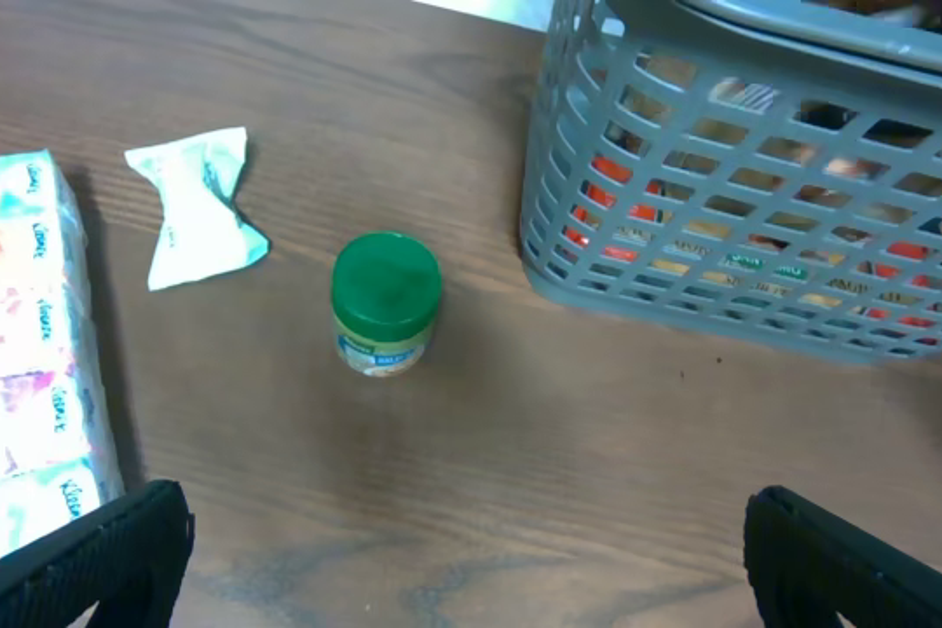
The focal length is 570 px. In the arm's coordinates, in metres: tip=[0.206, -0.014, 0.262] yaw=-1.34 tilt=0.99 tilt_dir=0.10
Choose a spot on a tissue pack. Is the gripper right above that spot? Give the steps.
Tissue pack: at (4, 349)
Where the gripper would land: (373, 599)
Offset right in the image ≈ -0.213 m
Offset up in the image ≈ 0.113 m
Image right, in the arm's axes = (cos(yaw), sin(yaw)) = (cos(-1.34), sin(-1.34)) = (0.229, -0.973)
Image up, in the arm's axes = (-sin(yaw), cos(yaw)) = (0.973, 0.229)
Move = offset right × image right + offset up × image up = -0.213 × (0.229, -0.973) + 0.113 × (0.973, 0.229) = (0.061, 0.233) m
Goal = tip + move = (0.206, -0.014) + (0.061, 0.233) = (0.267, 0.219) m
Distance to move = √(0.061² + 0.233²) = 0.241 m
Lined up (within 0.02 m)? 0.241 ≥ 0.02, so no
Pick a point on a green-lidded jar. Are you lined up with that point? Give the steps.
Green-lidded jar: at (386, 300)
Where the gripper would land: (373, 599)
Offset right in the image ≈ -0.011 m (measured in the arm's xy plane; from this camera angle, the point appears right of the landing spot)
Offset up in the image ≈ 0.153 m
Image right, in the arm's axes = (cos(yaw), sin(yaw)) = (cos(-1.34), sin(-1.34)) = (0.229, -0.973)
Image up, in the arm's axes = (-sin(yaw), cos(yaw)) = (0.973, 0.229)
Move = offset right × image right + offset up × image up = -0.011 × (0.229, -0.973) + 0.153 × (0.973, 0.229) = (0.146, 0.046) m
Goal = tip + move = (0.206, -0.014) + (0.146, 0.046) = (0.352, 0.032) m
Distance to move = √(0.146² + 0.046²) = 0.153 m
Lined up (within 0.02 m)? 0.153 ≥ 0.02, so no
